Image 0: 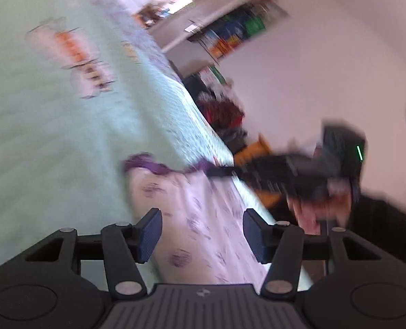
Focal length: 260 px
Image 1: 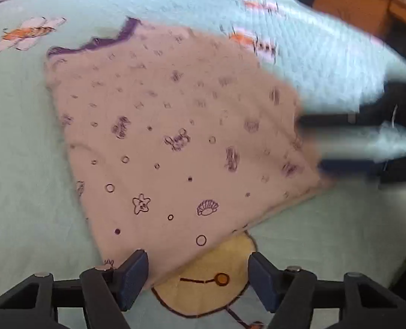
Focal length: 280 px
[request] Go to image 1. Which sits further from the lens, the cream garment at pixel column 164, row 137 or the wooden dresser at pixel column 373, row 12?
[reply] The wooden dresser
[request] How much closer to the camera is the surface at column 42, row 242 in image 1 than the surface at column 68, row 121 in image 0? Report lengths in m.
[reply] 0.06 m
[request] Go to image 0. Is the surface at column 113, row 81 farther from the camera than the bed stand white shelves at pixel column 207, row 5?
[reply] Nope
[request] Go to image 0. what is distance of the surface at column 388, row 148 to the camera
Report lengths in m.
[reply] ~1.77 m
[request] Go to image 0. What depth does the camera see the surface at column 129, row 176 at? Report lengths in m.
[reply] ~0.24 m
